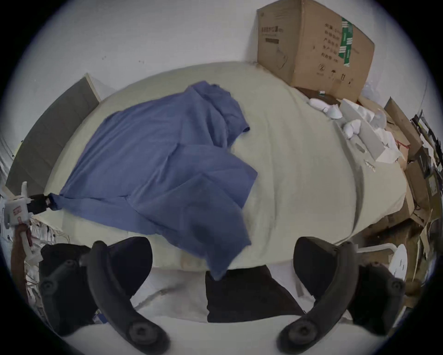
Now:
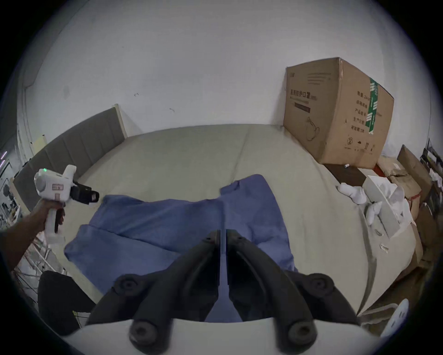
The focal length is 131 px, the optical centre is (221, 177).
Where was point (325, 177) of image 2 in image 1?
[295, 95]
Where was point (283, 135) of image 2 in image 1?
[255, 67]
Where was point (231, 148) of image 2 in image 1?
[199, 78]
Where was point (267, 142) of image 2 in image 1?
[236, 72]
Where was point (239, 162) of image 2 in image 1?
hidden
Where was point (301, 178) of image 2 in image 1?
[268, 92]
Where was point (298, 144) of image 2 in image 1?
[269, 73]
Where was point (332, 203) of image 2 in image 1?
[301, 112]
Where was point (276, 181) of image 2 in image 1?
[240, 94]
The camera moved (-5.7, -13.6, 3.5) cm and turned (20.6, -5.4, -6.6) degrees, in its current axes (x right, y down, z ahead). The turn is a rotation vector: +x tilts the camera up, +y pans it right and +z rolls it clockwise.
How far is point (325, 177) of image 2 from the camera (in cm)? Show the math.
Same point in image 1: (295, 95)
Lens distortion: too large to triangulate
Depth by eye ≈ 42.3 cm
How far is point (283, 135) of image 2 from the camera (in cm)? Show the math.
Same point in image 1: (255, 67)
Lens distortion: too large to triangulate
Depth by eye ≈ 78.8 cm
